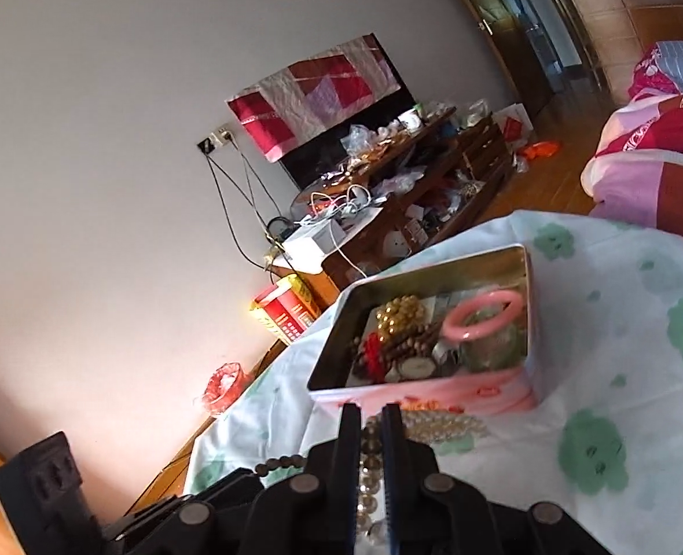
- For my depth test, please say which of point (241, 517) and point (374, 311) is the farther object.
- Point (374, 311)
- Going by depth from the camera, is point (315, 299) the nearer one relative to point (473, 260)? (Y/N)
- N
- Depth estimate for point (316, 289), please. Roughly is fine.
- 1.5 m
- Give the 3D distance separating point (374, 311) and point (417, 115). Roughly is fine.
- 1.4 m
- Tell me how far into the scene point (280, 61) sits, measured from the camera. Roughly is fine.
- 1.6 m
